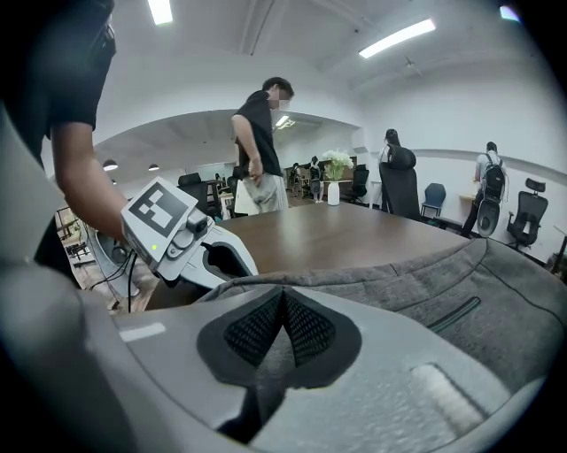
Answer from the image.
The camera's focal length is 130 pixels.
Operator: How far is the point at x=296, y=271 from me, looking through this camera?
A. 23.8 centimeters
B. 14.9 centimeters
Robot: A.
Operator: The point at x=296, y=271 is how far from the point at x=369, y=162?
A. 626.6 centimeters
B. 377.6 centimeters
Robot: B.
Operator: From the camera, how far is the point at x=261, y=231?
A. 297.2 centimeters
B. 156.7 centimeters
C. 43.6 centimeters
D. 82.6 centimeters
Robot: C.
